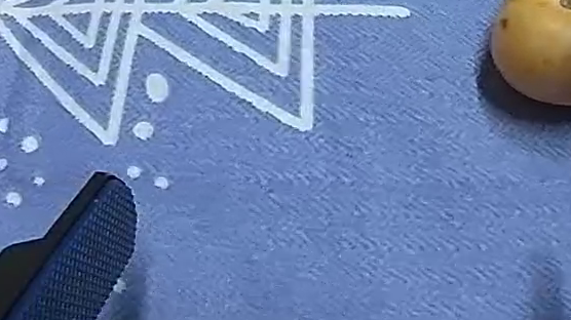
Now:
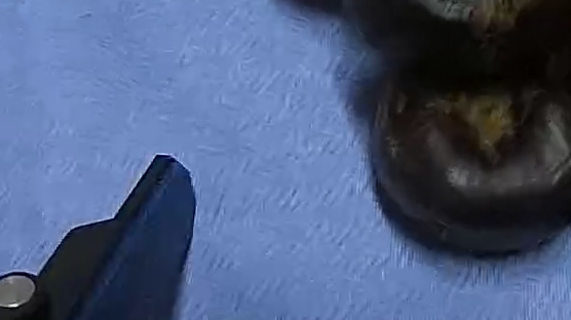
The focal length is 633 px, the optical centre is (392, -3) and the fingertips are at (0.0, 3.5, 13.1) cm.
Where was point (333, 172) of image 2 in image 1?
out of view
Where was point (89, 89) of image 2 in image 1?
[423, 257]
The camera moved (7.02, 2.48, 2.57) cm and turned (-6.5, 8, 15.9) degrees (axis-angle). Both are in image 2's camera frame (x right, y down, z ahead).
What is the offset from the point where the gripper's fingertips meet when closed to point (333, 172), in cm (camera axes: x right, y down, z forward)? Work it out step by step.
In image 1: out of view, so can't triangulate
Estimated depth ≈ 12.2 cm
Right of the camera = (x − centre x) × depth ÷ focal length = (333 − 392) × 12.2 ÷ 633 = -1.1 cm
Down from the camera = (y − centre y) × depth ÷ focal length = (172 − (-3)) × 12.2 ÷ 633 = 3.4 cm
Offset = (right, down, depth) − fingertips = (-1.1, 3.4, 12.2) − (0.0, 3.5, 13.1) = (-1.1, -0.1, -0.9) cm
Between the fingers? yes
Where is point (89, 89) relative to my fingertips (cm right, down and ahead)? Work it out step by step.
In image 1: (423, 257)
Lens distortion: too large to triangulate
Estimated depth ≈ 12.9 cm
Right of the camera ≈ -6.8 cm
Down from the camera ≈ 2.1 cm
Offset = (right, down, depth) − fingertips = (-6.8, 2.1, 12.9) − (0.0, 3.5, 13.1) = (-6.8, -1.4, -0.2) cm
Between the fingers? no
